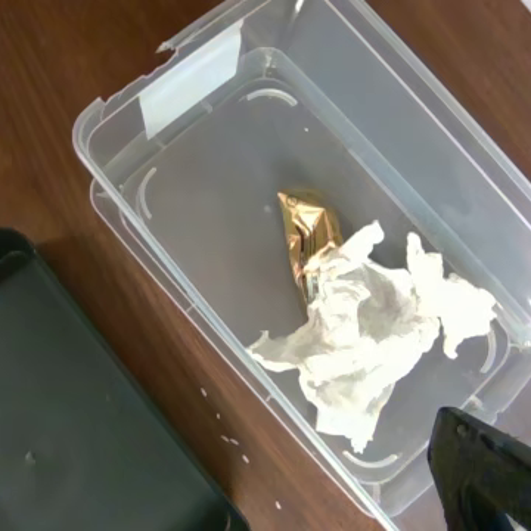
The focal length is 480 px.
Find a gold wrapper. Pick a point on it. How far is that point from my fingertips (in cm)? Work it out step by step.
Where the fingertips would meet: at (197, 436), depth ≈ 9.5 cm
Gold wrapper: at (310, 220), depth ≈ 33.3 cm
Ahead = object depth - fingertip depth = 33.3 - 9.5 = 23.8 cm
Right of the fingertips ≈ 7.6 cm
Down from the fingertips ≈ -6.6 cm
Straight-line distance = √(ahead² + right² + down²) = √(23.8² + 7.6² + (-6.6)²) = 25.8 cm
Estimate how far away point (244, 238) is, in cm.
36.0
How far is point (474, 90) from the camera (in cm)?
39.2
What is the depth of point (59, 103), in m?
0.365
